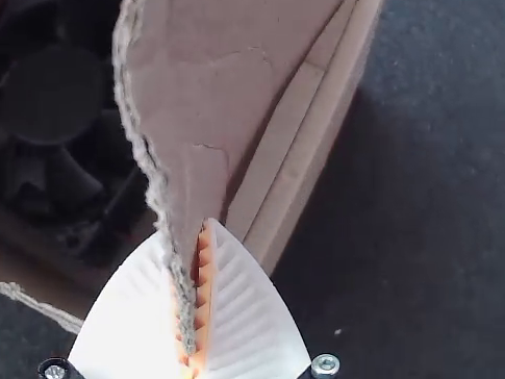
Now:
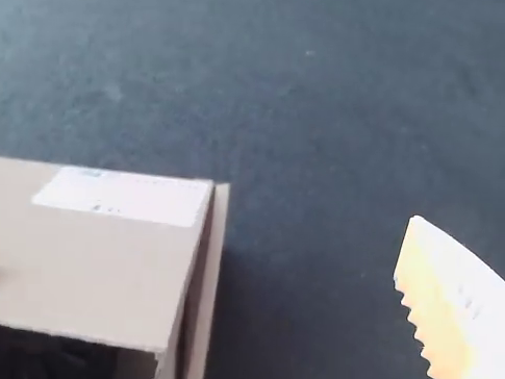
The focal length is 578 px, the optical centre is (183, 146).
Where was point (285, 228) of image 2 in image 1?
[416, 58]
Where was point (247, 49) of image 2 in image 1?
out of view
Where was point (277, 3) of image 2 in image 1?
out of view
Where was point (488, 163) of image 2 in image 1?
out of view
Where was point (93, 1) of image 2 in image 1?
out of view
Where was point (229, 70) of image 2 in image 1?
out of view
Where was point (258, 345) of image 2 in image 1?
[391, 231]
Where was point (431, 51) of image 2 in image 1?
out of view
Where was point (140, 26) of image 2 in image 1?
out of view
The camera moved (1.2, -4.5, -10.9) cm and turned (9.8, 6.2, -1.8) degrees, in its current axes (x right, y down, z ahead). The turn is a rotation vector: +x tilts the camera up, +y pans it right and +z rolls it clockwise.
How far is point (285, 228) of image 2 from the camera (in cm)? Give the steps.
Match in image 1: (416, 58)
Lens distortion: too large to triangulate
Depth ≈ 34.6 cm
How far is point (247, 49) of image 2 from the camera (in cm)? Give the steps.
Match in image 1: out of view, so can't triangulate
Depth ≈ 41.1 cm
